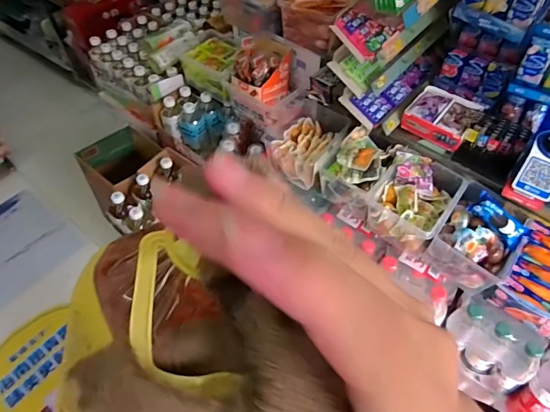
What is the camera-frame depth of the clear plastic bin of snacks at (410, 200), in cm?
92.6
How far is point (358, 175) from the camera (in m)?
0.93
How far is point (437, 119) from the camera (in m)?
0.97
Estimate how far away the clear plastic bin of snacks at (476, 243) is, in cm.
87.7
